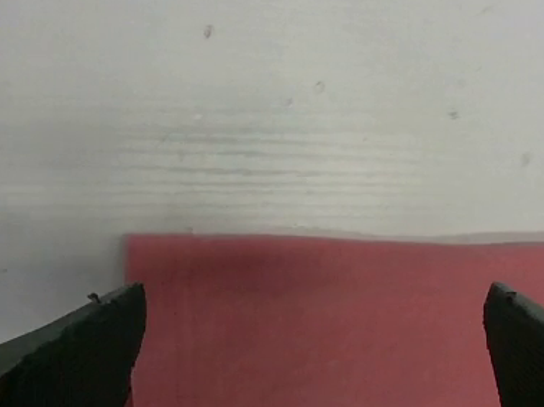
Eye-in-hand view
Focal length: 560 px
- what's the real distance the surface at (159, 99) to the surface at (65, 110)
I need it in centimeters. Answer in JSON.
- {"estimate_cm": 2.8}
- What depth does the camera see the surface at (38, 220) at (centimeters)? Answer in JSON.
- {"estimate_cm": 17.9}
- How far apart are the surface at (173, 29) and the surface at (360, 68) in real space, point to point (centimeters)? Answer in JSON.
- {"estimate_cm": 6.8}
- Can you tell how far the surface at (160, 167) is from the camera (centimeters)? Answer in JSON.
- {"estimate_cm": 18.9}
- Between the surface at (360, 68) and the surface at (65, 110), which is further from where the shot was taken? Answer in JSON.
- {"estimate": "surface at (360, 68)"}
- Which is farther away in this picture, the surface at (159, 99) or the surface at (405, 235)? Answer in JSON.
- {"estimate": "surface at (405, 235)"}
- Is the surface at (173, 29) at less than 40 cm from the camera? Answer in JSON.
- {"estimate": true}
